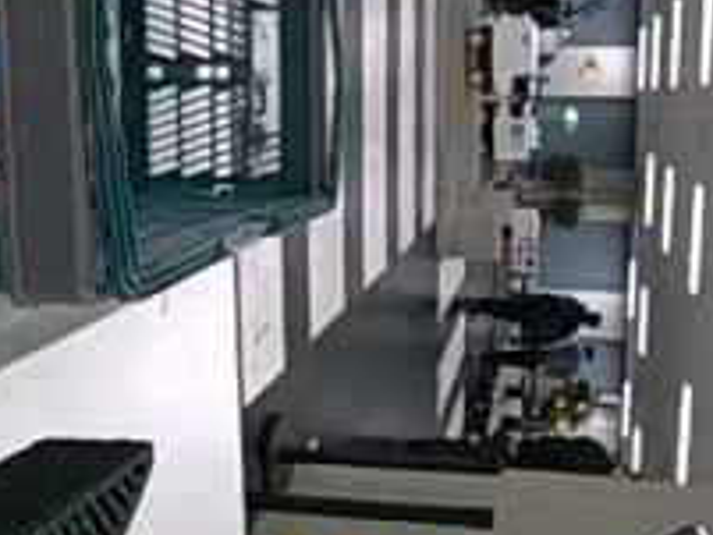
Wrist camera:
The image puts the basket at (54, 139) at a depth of 0.28 m.
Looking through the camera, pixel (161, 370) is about 0.67 m away.
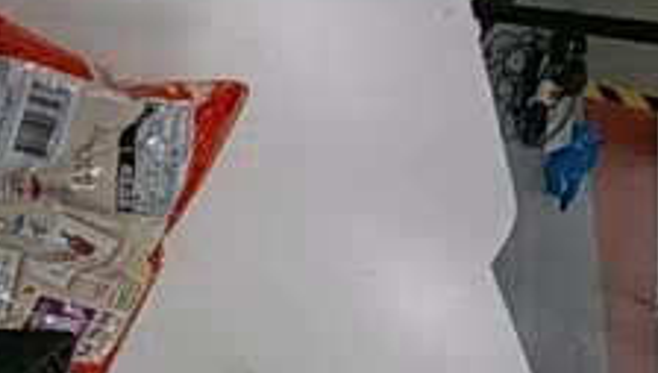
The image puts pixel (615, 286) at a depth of 4.03 m.
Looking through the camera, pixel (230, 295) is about 0.44 m away.
